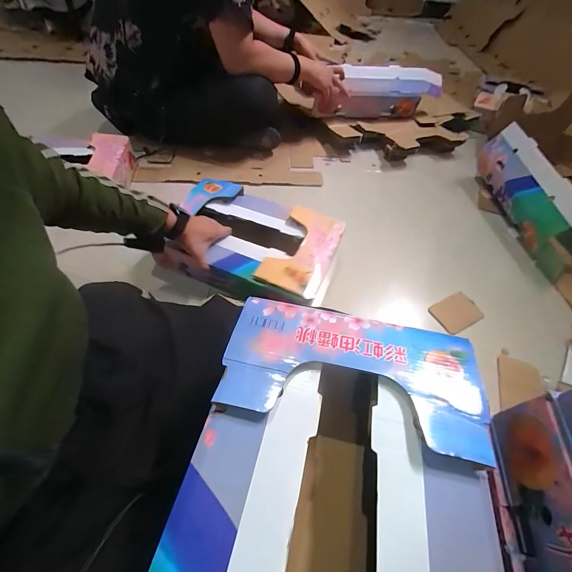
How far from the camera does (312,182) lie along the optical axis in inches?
37.37

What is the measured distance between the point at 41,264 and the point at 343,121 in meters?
1.11

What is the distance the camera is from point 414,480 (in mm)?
239

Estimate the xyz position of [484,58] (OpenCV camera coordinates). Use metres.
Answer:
(1.191, -1.365, 1.774)

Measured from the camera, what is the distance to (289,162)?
39.45 inches

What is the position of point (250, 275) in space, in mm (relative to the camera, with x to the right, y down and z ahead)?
(-73, -22, 612)

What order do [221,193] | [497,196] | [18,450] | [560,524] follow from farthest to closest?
[497,196], [221,193], [560,524], [18,450]

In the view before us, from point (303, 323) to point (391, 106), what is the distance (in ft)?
3.51

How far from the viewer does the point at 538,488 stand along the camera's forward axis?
11.10 inches

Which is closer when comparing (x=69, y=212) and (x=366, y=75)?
(x=69, y=212)

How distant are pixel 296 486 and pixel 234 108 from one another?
106.3 cm

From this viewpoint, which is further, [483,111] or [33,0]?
[33,0]

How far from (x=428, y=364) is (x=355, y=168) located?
870 millimetres

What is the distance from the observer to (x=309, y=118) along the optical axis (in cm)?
105.7

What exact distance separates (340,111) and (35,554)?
124.9 cm

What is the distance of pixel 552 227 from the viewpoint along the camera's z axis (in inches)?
29.24

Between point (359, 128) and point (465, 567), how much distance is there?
1118 mm

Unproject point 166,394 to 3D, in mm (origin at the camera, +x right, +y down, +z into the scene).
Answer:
(-144, 131, 355)

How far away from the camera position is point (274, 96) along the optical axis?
2.946ft

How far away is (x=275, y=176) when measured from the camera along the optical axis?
0.95 meters

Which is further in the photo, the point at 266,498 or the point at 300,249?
the point at 300,249

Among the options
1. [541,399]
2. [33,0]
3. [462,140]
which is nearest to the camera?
[541,399]

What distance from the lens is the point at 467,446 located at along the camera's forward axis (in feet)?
0.79
